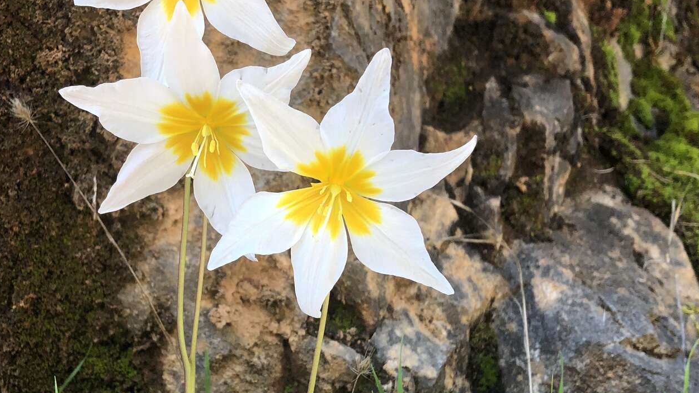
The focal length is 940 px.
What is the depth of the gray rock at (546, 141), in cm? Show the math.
Endpoints: (537, 74), (542, 225)
Actual span ~ 6.5 cm
Apparent span = sqrt((542 - 537)**2 + (225 - 74)**2) = 151 px
Depth = focal length * actual span / apparent span = 940 * 6.5 / 151 = 40.5 cm
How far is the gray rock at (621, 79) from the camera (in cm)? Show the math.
Endpoints: (614, 38), (625, 110)
Actual span ~ 3.6 cm
Apparent span = sqrt((625 - 614)**2 + (110 - 38)**2) = 73 px
Depth = focal length * actual span / apparent span = 940 * 3.6 / 73 = 46.4 cm
